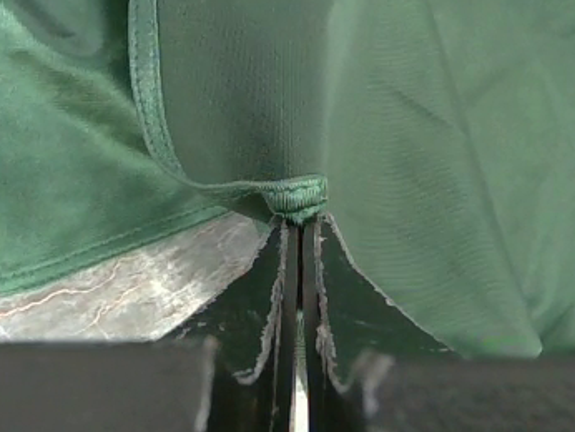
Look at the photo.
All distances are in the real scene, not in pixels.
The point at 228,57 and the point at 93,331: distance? 113 mm
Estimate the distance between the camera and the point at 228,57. 190 mm
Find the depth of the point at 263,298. 98 mm
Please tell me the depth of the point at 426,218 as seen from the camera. 255 mm
